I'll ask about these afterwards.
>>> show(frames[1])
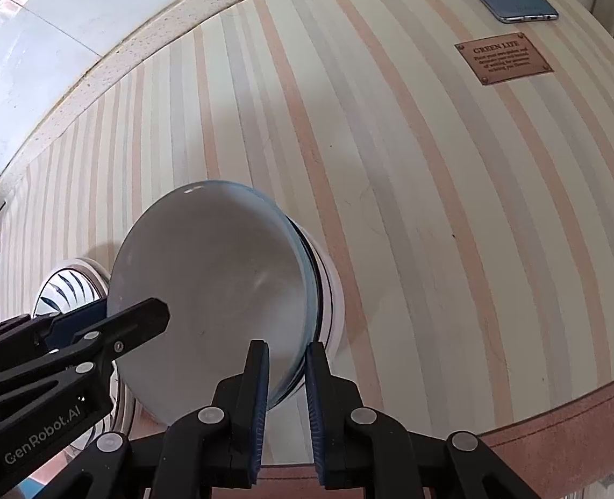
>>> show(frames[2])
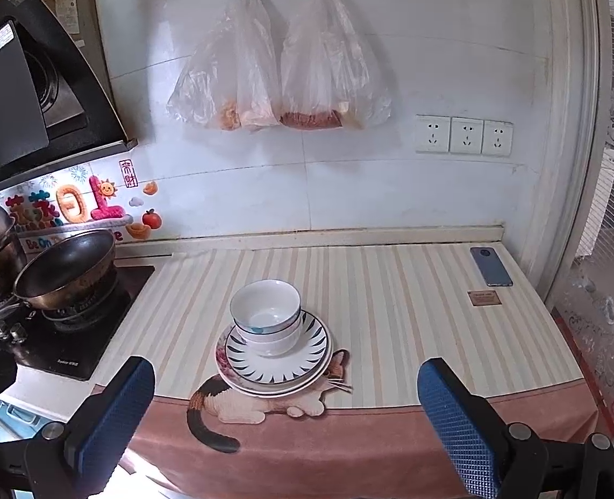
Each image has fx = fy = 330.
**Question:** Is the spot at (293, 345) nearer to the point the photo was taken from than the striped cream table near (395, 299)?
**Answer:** Yes.

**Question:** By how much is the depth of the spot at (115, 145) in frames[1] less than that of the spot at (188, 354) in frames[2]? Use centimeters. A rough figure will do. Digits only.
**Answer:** 27

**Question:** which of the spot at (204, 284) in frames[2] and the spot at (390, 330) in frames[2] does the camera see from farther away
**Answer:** spot at (204, 284) in frames[2]

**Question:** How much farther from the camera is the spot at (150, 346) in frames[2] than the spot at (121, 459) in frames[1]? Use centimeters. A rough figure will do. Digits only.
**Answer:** 57

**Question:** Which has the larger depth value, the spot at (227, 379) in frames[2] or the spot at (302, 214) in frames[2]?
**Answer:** spot at (302, 214) in frames[2]

